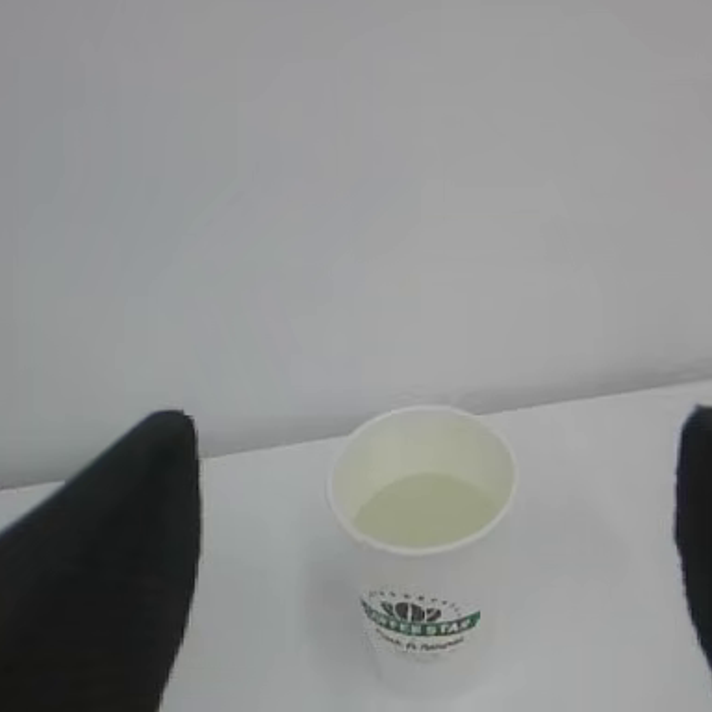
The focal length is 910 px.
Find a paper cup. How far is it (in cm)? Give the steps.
Location: (427, 599)
Endpoints: (353, 550), (503, 550)
Apparent size = 503 - 353 = 150 px
True size ≈ 6.3 cm
Depth = focal length · true size / apparent size = 910 · 6.3 / 150 = 38.2 cm
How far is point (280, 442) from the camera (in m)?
0.614
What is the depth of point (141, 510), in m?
0.094
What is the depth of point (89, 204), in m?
0.500
